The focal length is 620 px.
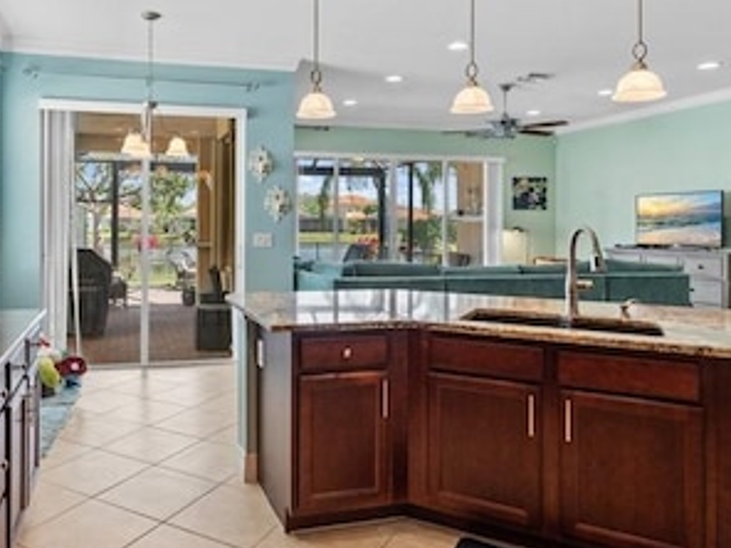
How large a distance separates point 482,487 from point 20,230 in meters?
4.18

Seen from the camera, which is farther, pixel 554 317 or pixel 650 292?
pixel 650 292

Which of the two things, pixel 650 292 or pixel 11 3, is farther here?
pixel 650 292

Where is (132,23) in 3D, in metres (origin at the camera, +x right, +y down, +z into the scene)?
(-1.75, -1.86, 4.27)

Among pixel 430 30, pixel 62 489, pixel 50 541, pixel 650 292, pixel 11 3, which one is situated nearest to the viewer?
pixel 50 541

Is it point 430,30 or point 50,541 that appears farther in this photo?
point 430,30

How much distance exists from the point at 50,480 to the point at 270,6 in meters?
3.25

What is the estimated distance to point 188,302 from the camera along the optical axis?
575 cm

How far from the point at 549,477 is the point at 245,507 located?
51.8 inches

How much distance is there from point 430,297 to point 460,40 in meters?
2.75

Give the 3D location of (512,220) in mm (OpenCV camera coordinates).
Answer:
(2143, -858, 10177)

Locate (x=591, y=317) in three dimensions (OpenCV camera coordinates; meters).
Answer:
(0.91, 0.17, 2.85)

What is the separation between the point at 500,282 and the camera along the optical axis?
5409 millimetres

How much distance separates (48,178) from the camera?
4955 mm

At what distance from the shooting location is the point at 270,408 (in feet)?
9.37

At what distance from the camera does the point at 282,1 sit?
4047 millimetres

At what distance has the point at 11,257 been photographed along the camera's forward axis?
4.81 meters

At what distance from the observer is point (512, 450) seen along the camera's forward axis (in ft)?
8.64

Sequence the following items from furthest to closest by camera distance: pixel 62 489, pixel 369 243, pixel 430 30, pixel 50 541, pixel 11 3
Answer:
pixel 369 243
pixel 430 30
pixel 11 3
pixel 62 489
pixel 50 541

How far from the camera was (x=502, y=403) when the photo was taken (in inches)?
103

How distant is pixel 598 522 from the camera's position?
2525 mm

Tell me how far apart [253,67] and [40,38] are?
71.0 inches

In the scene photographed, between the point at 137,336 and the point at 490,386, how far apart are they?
3.89 metres
